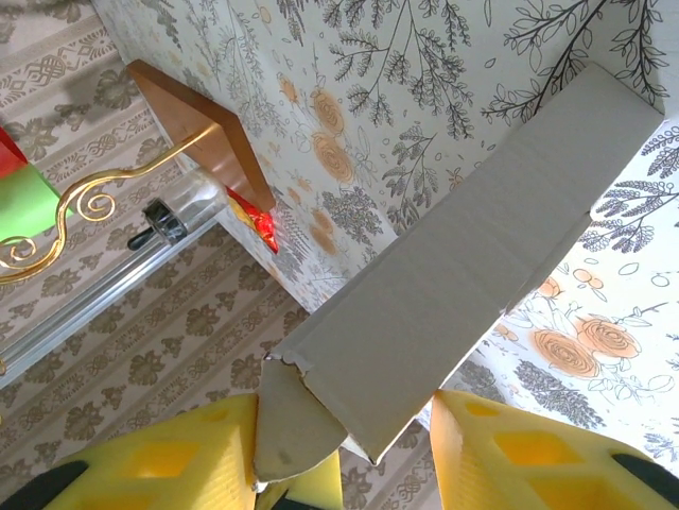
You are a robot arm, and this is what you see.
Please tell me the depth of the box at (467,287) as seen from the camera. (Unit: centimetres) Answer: 9.5cm
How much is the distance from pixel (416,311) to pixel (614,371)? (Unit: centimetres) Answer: 18.9cm
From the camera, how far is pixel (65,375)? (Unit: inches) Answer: 30.8in
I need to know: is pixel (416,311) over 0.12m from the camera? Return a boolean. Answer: false
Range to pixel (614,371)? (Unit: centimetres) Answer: 22.0cm
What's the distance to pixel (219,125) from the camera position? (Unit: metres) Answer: 0.373m
